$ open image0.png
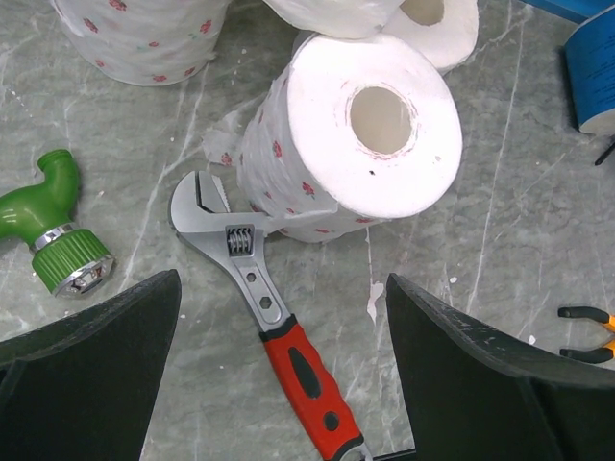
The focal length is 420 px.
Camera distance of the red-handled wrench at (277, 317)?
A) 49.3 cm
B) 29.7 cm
B)
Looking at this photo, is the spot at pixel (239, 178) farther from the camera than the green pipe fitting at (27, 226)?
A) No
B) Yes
B)
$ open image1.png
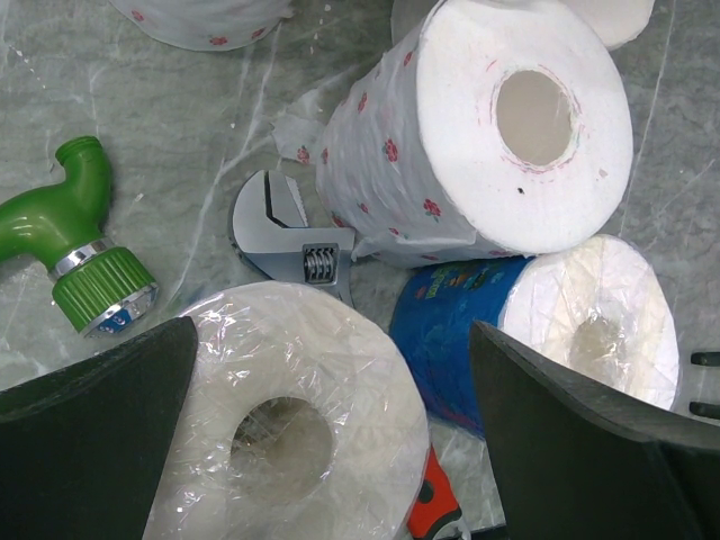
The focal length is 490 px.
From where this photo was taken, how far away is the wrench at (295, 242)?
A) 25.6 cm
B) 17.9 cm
A)
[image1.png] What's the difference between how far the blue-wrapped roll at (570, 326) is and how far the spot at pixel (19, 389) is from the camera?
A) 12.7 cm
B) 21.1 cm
A)
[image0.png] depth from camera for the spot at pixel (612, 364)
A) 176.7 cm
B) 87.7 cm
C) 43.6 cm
C)
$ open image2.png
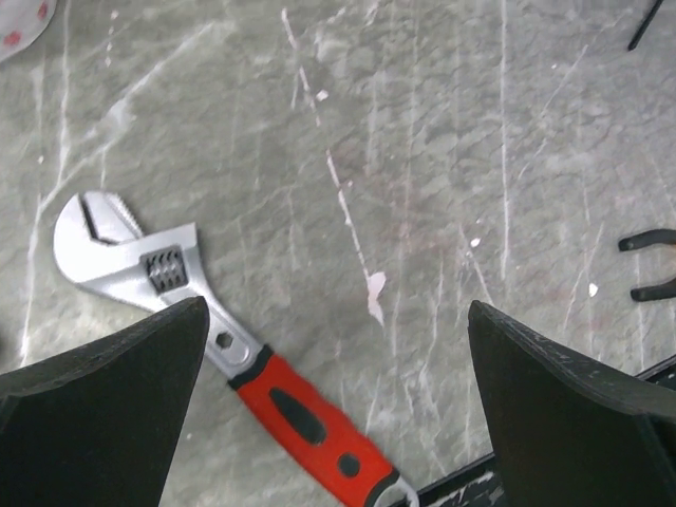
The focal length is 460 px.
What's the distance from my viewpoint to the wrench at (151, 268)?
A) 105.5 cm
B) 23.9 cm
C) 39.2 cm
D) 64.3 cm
B)
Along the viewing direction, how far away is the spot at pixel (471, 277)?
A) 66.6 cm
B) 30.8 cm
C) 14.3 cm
B)
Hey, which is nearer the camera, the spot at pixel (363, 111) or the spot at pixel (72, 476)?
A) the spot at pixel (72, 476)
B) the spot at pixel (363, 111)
A)
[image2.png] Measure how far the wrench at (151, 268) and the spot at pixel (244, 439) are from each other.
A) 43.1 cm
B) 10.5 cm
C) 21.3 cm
B)
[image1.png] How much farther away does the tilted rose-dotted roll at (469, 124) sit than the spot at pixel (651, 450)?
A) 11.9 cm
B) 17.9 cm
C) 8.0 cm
A)
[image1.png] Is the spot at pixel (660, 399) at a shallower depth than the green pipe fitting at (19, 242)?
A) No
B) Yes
A)
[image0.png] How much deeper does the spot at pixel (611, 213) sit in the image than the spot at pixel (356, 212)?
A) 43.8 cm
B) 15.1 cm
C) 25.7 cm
C)
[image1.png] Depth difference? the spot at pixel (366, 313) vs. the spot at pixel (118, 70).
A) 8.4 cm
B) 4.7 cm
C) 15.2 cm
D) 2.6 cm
B)
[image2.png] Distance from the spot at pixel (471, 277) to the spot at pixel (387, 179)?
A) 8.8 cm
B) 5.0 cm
A)
